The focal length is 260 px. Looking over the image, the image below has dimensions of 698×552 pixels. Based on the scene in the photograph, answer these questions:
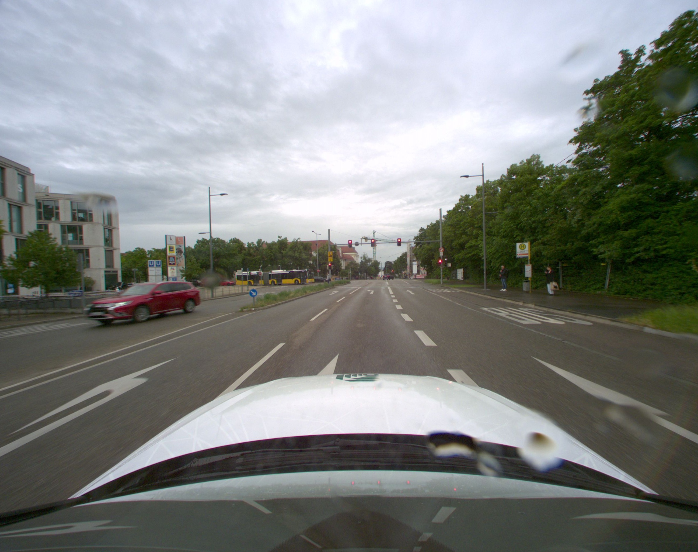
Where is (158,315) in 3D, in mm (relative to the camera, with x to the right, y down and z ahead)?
(-8613, 1780, 11490)

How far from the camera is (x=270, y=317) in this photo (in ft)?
32.4

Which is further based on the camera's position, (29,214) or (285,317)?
(29,214)

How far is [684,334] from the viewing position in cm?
604

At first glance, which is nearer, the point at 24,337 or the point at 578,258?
the point at 24,337

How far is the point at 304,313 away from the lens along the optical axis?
1053 cm

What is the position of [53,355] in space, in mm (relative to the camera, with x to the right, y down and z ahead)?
(-6883, 1822, 5978)

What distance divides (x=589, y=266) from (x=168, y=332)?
2136 centimetres

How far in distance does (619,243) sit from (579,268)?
8.18 m

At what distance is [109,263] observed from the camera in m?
49.1

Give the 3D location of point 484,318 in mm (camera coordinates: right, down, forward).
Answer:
(4524, 1500, 9087)

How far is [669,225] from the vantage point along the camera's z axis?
34.9ft

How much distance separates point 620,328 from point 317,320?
8806 millimetres

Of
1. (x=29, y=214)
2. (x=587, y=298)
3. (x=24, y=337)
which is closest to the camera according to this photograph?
(x=24, y=337)

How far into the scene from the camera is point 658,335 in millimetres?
6476

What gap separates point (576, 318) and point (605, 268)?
29.7 feet

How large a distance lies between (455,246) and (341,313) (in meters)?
28.4

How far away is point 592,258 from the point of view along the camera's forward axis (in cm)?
1561

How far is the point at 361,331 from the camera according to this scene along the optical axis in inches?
277

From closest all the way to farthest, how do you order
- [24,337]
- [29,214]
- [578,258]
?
[24,337]
[578,258]
[29,214]

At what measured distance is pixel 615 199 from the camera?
489 inches

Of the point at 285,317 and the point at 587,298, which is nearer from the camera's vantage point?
the point at 285,317

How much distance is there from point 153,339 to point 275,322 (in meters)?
3.27
